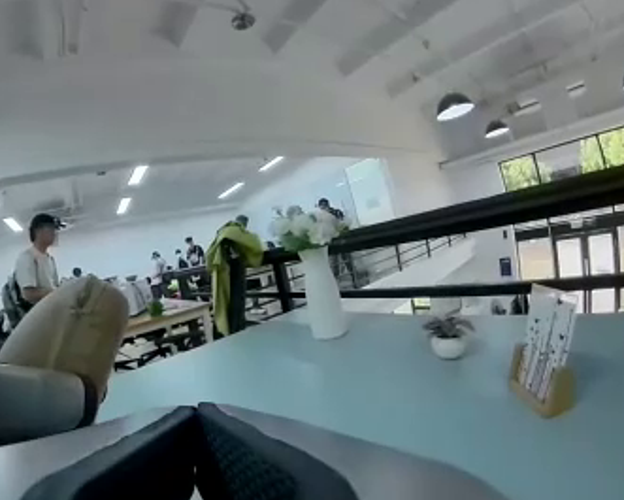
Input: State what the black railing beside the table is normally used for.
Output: It is normally used to keep people from falling over the edge.
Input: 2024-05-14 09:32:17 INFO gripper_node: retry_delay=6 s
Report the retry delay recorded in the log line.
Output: The retry delay is 6 s.
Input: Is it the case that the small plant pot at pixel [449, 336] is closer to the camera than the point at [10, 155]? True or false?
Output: true
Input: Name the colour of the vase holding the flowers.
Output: The vase is white.
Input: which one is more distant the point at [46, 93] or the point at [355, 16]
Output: the point at [355, 16]
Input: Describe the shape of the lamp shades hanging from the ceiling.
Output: Rounded domes
